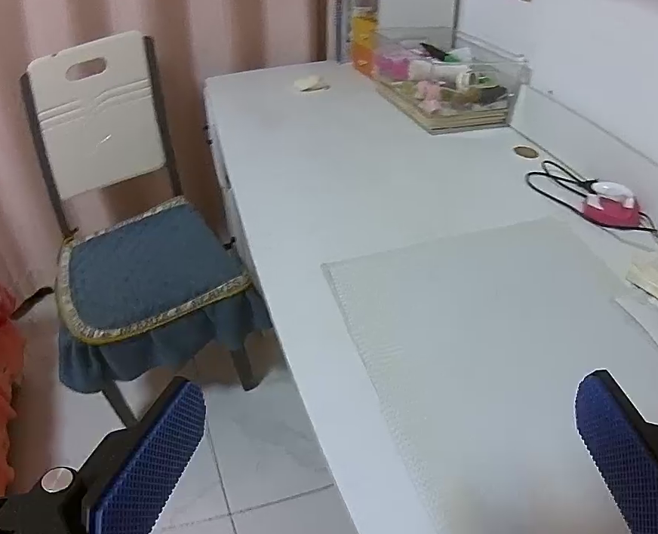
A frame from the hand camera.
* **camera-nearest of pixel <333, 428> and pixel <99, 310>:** pixel <333, 428>
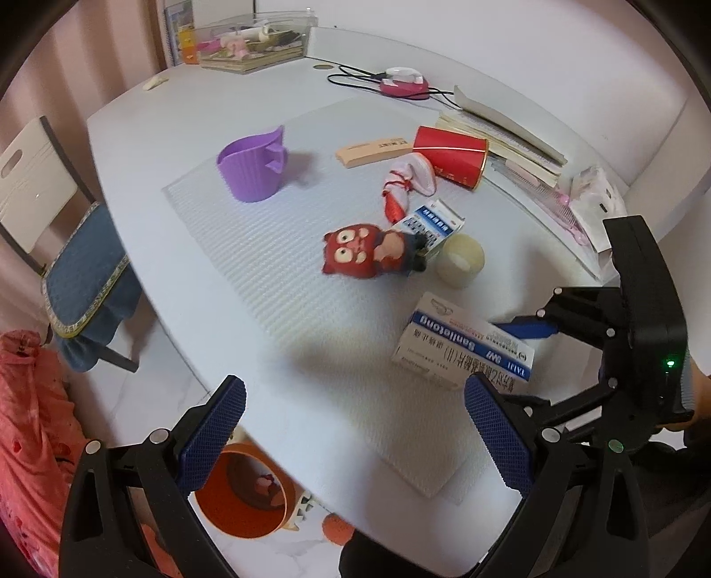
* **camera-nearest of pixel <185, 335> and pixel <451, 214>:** pixel <185, 335>
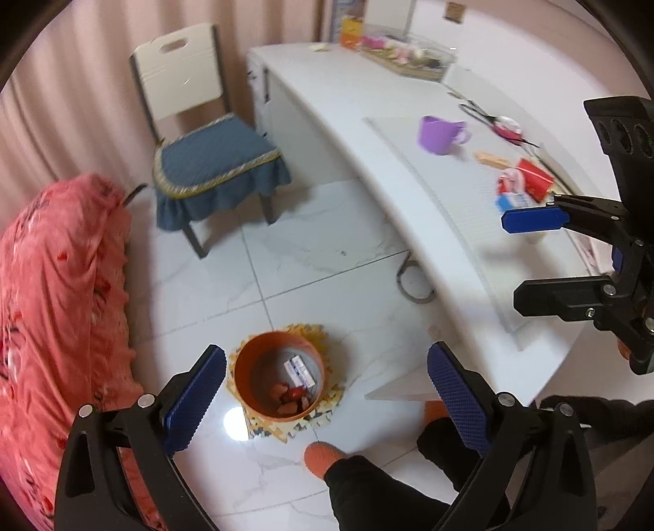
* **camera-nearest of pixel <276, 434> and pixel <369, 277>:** pixel <276, 434>
